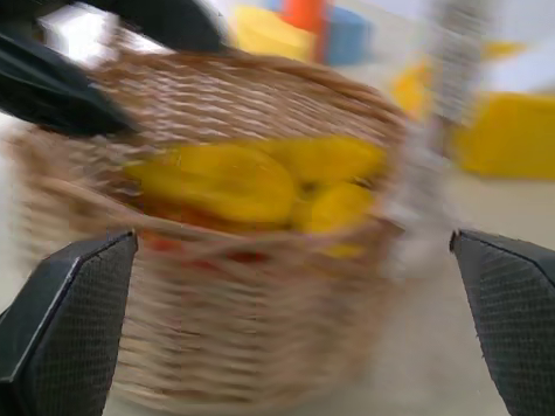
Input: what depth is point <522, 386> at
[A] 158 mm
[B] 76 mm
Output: B
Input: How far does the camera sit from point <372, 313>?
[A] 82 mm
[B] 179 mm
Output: B
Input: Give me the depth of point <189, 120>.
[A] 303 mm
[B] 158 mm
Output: A
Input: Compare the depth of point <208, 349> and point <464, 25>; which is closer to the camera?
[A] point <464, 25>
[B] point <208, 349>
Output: A
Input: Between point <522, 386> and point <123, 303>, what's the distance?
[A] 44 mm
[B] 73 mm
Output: B
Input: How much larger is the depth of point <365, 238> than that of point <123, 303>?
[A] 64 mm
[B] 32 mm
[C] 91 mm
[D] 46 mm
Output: A
